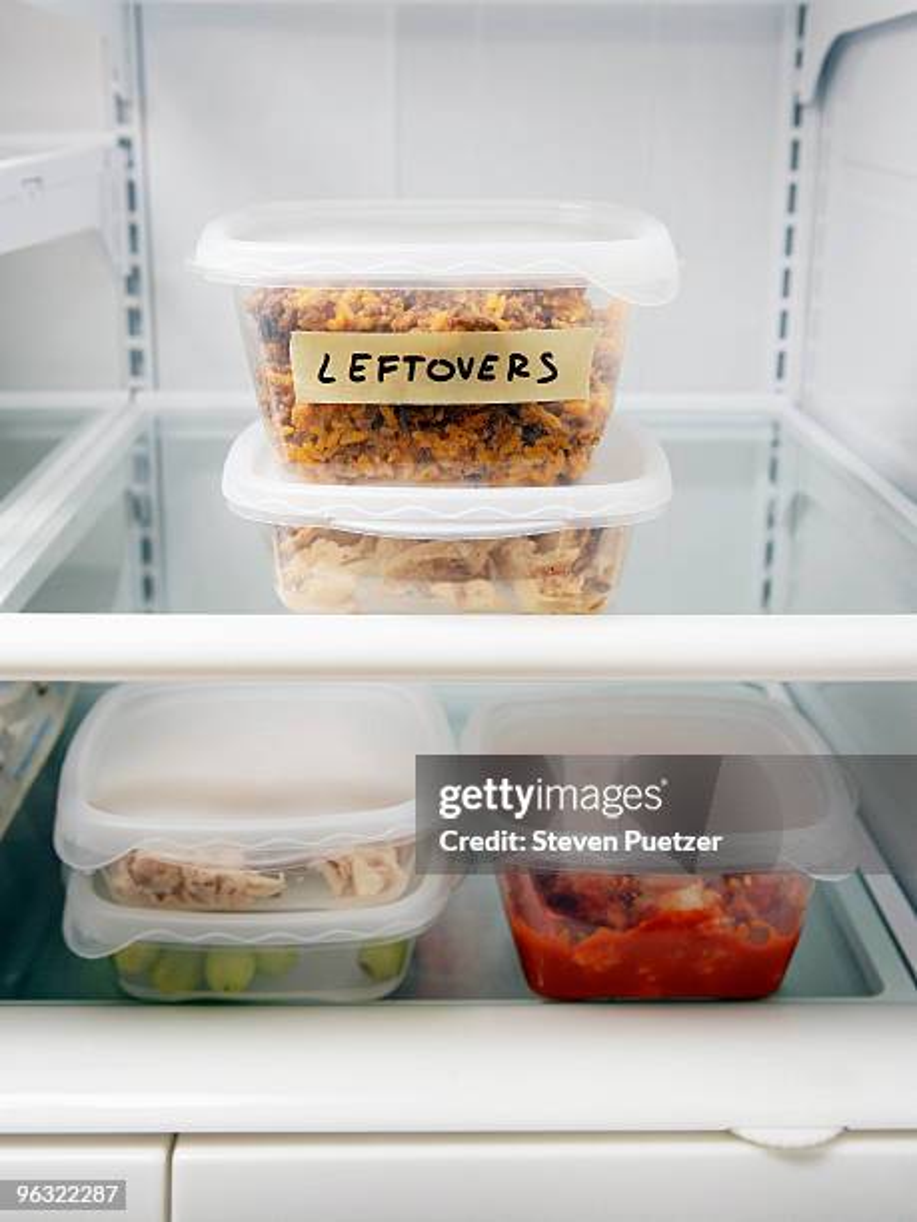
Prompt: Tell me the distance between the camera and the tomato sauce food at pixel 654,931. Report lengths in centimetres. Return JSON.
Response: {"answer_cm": 85.5}

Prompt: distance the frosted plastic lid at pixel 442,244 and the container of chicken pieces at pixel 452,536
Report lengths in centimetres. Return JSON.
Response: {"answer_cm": 10.8}

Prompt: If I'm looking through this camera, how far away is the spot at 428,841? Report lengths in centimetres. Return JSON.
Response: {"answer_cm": 86.3}

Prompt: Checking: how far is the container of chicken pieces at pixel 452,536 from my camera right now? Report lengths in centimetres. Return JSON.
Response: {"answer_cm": 80.1}

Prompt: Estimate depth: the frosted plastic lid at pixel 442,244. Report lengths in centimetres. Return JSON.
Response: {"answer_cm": 82.3}

